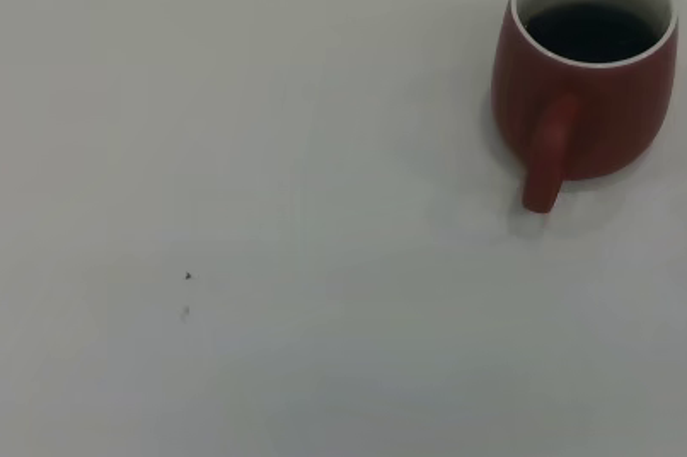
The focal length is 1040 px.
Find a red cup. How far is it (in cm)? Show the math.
Position in the image: (585, 75)
Edge pixels: (491, 84), (672, 84)
Apparent span = 672 - 491 = 181 px
True span ≈ 9.4 cm
Distance from the camera = focal length · true span / apparent span = 1040 · 9.4 / 181 = 54.0 cm
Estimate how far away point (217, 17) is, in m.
0.628
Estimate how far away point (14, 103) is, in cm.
60.6
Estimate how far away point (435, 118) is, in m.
0.590
